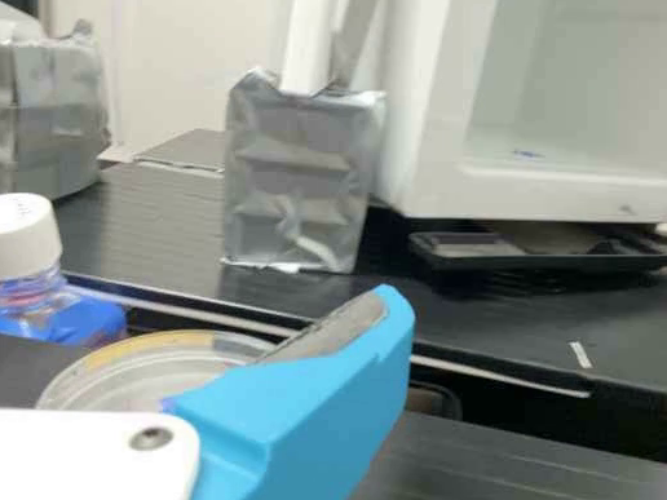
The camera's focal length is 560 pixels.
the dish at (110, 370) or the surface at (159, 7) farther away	the surface at (159, 7)
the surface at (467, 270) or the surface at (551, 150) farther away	the surface at (551, 150)
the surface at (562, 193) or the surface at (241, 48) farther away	the surface at (241, 48)
